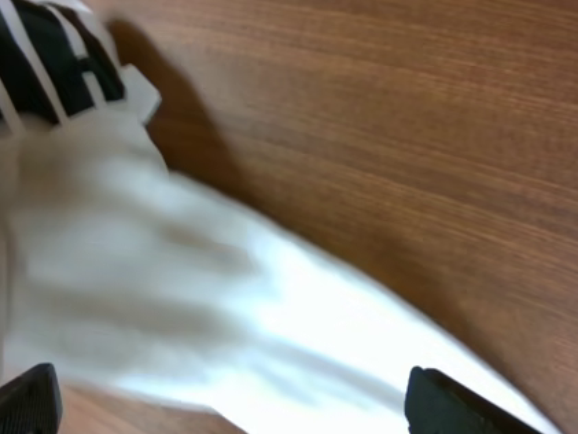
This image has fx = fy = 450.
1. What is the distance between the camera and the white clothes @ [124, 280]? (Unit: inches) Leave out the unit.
11.4
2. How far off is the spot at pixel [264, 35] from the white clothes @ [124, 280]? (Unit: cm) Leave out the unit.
19.1
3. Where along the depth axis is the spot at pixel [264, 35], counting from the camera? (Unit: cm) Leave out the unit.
30.1
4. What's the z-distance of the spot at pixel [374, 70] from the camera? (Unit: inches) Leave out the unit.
11.2
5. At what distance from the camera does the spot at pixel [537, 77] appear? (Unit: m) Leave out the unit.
0.265
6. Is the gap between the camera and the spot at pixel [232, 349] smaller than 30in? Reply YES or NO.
YES
